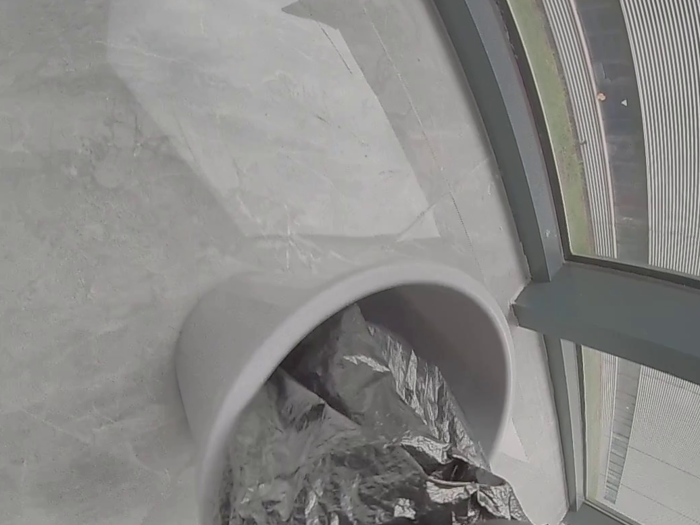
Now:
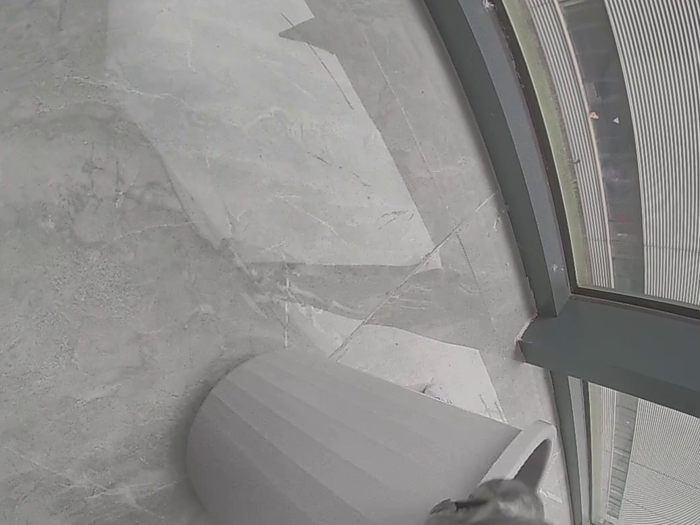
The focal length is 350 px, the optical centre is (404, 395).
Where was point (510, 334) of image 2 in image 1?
[503, 297]
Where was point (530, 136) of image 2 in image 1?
[523, 104]
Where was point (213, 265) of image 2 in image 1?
[220, 212]
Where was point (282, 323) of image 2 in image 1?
[283, 269]
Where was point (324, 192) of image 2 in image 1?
[324, 150]
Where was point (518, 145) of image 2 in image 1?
[511, 113]
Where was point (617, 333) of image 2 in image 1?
[608, 297]
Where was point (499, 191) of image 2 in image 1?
[494, 157]
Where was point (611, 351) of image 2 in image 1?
[601, 314]
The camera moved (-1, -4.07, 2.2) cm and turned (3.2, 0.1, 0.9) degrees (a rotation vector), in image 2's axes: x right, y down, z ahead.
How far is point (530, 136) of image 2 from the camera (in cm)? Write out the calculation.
Match in image 1: (523, 104)
Lens distortion: too large to triangulate
Depth by eye ≈ 42.2 cm
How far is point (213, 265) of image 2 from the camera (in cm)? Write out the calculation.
Match in image 1: (220, 212)
Lens distortion: too large to triangulate
Depth by eye ≈ 27.0 cm
